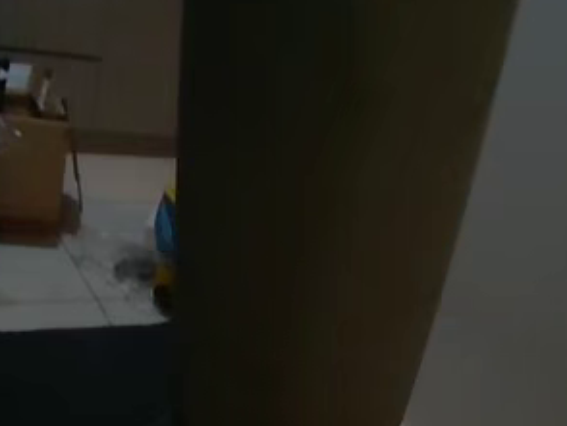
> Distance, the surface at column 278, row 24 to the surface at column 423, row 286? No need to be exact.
3 centimeters
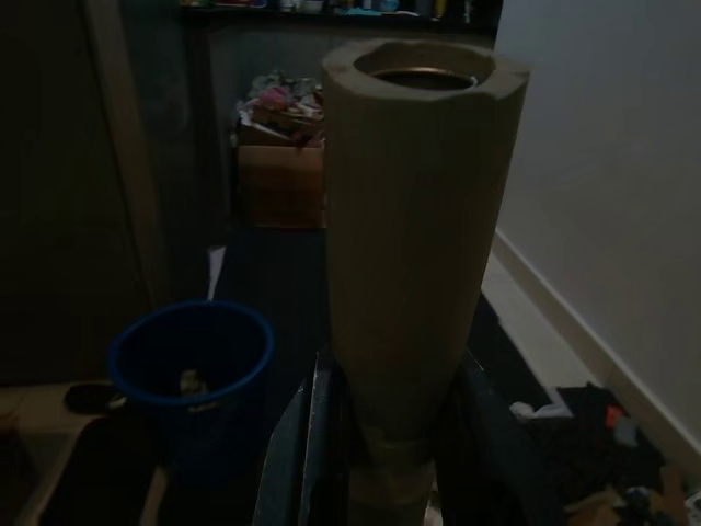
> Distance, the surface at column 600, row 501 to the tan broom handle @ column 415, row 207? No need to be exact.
102 centimeters
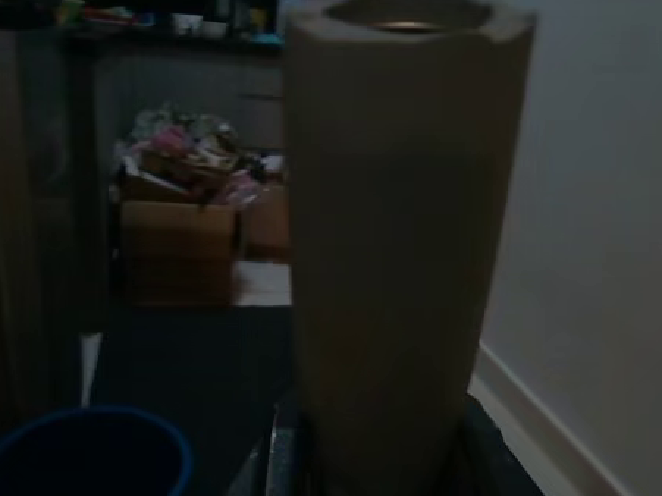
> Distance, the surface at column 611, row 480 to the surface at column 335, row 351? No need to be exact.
129 centimeters
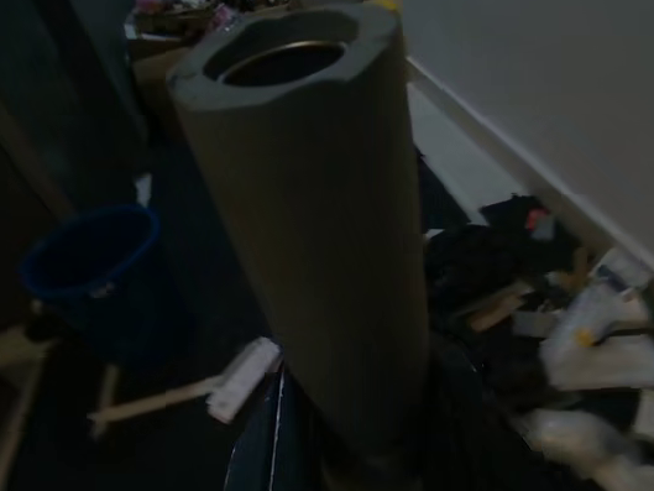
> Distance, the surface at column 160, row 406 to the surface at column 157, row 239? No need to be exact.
32 centimeters
